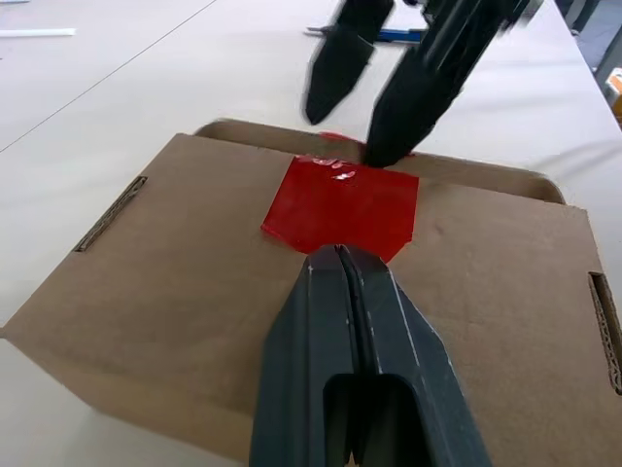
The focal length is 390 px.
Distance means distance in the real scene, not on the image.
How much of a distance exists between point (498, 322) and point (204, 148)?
0.114 metres

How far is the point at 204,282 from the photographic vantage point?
10.4 centimetres

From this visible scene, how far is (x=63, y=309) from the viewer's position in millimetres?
97

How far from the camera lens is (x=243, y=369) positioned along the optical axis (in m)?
0.085

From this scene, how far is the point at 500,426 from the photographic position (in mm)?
79

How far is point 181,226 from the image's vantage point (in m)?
0.118

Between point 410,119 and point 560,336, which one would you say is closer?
point 560,336

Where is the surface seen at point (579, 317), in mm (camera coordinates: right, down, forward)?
(68, 21, 95)

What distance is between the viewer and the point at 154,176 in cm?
13.6

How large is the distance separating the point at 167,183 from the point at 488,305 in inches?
4.24

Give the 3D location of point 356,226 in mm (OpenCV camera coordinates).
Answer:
(13, -3, 112)

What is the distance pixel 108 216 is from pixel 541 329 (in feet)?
0.421

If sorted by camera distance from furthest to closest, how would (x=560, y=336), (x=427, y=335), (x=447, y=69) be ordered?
(x=447, y=69) → (x=560, y=336) → (x=427, y=335)

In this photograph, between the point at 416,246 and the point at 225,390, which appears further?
the point at 416,246

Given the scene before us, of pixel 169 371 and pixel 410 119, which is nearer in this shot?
pixel 169 371

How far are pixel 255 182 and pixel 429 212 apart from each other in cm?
5.7

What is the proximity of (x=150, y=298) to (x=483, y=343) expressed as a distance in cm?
8.6

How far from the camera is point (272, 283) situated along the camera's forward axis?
0.330ft

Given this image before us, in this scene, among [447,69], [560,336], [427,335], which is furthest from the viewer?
[447,69]

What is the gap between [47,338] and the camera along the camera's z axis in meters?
0.090

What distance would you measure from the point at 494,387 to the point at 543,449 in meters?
0.014

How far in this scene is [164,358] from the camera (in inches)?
3.44

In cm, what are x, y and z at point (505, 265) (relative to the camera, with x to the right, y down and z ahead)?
(5.4, 0.8, 10.6)
